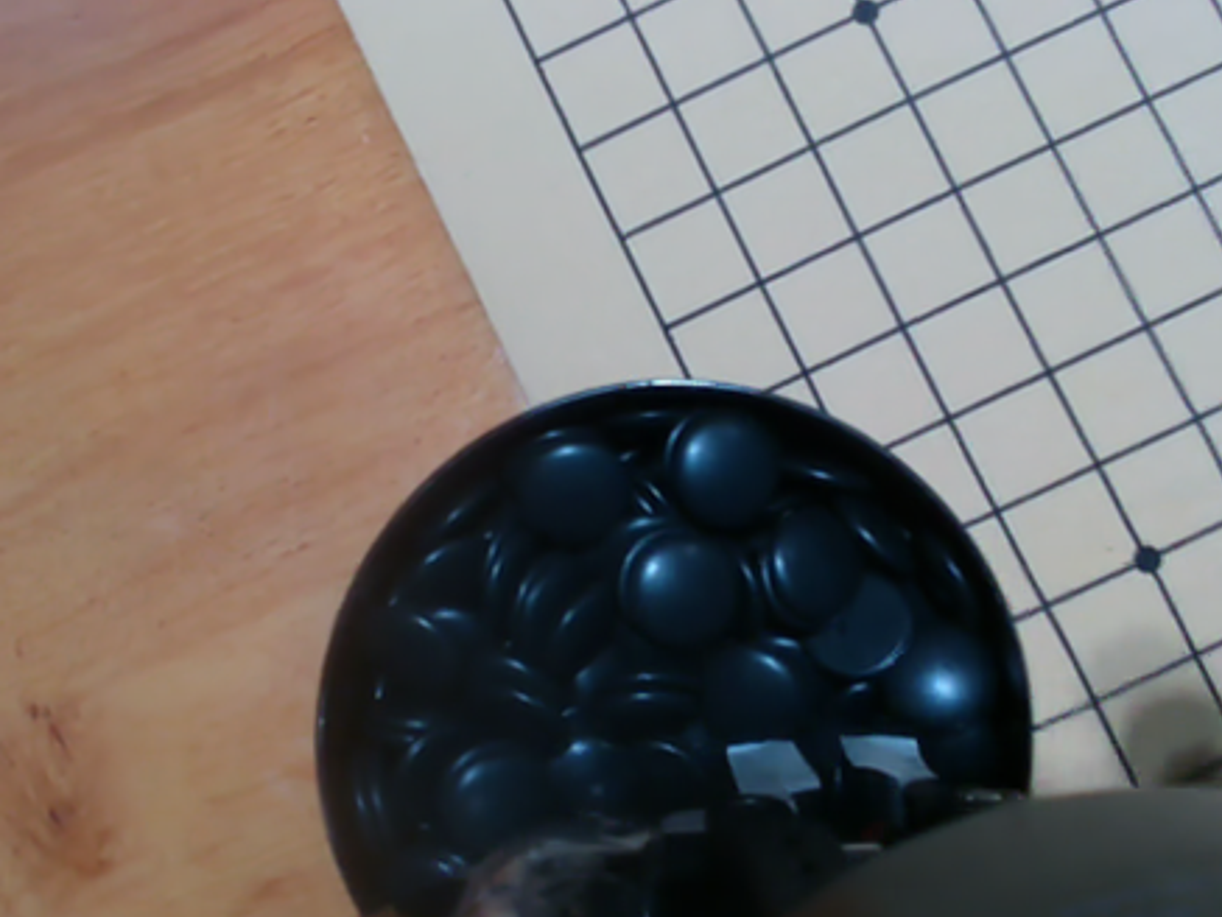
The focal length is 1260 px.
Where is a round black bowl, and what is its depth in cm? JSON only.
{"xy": [672, 582], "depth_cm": 23.5}
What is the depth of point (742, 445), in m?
0.235
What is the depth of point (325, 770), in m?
0.231
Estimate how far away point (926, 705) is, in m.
0.235
